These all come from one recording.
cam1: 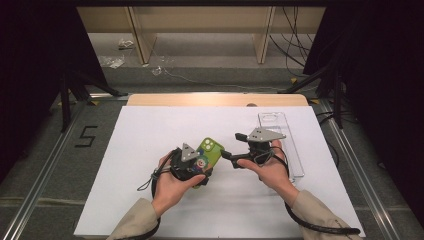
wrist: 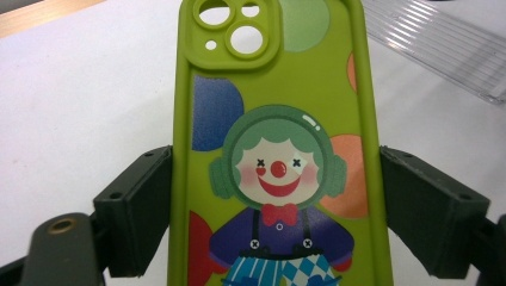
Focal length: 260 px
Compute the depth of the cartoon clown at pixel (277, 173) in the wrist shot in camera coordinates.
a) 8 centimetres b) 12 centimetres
a
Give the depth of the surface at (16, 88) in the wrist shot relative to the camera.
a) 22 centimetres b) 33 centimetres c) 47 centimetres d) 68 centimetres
a
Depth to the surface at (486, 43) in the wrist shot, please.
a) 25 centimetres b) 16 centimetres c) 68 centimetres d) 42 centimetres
a
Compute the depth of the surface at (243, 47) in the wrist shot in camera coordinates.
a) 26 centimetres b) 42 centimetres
a
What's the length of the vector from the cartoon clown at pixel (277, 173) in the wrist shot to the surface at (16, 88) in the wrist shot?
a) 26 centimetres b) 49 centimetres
a
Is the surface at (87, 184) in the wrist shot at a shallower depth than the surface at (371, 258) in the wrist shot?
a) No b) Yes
a
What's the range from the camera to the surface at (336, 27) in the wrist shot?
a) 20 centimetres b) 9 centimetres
b
